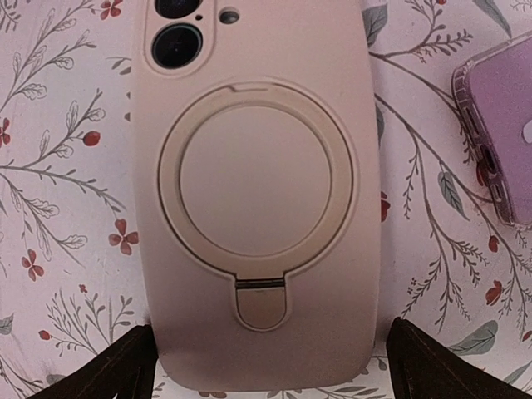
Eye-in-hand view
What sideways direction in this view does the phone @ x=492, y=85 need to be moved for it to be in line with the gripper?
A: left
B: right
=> A
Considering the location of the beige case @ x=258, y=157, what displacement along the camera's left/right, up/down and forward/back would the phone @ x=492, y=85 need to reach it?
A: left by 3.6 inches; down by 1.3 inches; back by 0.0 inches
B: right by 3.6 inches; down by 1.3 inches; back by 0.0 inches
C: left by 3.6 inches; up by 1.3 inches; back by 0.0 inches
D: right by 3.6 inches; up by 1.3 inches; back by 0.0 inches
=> A
